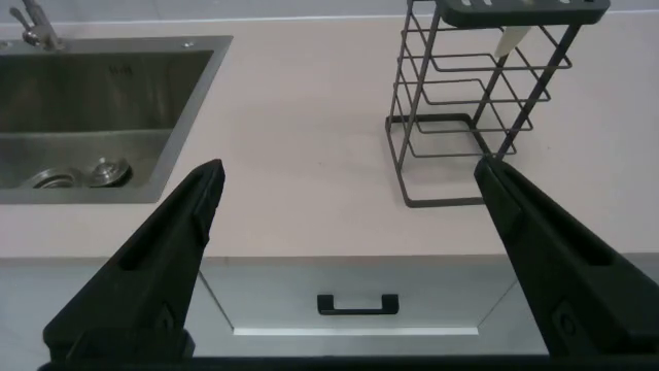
From where this photo was taken, how far away is the spot at (585, 242)? Tell me briefly. 8.7 cm, roughly.
How far are the spot at (543, 311) and the drawer handle seen at (358, 311) from each other? Tell me briefly. Approximately 35.7 cm.
So how far away from us is the drawer handle seen at (358, 311) in this picture? Answer in a sentence. It's roughly 42.9 cm from the lens.
Under 50 cm from the camera, the spot at (383, 233)? Yes
From where the camera is, is the spot at (596, 131) the more distant one compared to the spot at (543, 311)? Yes
distance from camera to the spot at (18, 308)? Tell me briefly. About 43.7 cm from the camera.
